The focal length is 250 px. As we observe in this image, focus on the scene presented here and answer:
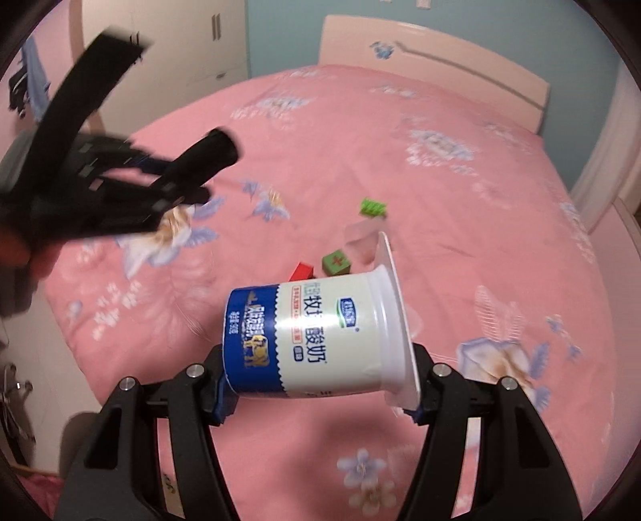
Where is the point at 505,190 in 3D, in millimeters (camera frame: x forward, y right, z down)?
(516, 523, -203)

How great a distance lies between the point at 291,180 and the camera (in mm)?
461

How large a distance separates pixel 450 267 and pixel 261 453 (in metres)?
0.356

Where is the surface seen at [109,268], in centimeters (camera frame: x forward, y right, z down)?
(32.9, -38.2, 1.0)

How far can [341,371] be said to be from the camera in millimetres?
70

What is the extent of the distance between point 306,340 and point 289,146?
0.577 meters

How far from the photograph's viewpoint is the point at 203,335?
269 millimetres

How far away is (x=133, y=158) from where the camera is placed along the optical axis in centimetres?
13.9

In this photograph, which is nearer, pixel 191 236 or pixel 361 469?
pixel 361 469

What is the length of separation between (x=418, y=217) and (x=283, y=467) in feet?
1.401

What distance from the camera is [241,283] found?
322mm

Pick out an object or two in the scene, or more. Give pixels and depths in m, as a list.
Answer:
- blue-and-white yogurt cup (317, 337): 0.073 m
- floral pink bedspread (461, 200): 0.458 m
- green cube (336, 261): 0.324 m
- red block (301, 271): 0.323 m

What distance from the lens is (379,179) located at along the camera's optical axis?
48.3 cm

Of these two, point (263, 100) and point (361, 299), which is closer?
point (361, 299)

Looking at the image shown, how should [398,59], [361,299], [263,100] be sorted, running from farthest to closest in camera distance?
[398,59] → [263,100] → [361,299]

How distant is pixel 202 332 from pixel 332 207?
288 millimetres

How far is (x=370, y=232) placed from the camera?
1.278 feet

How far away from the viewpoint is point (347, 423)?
0.214 meters
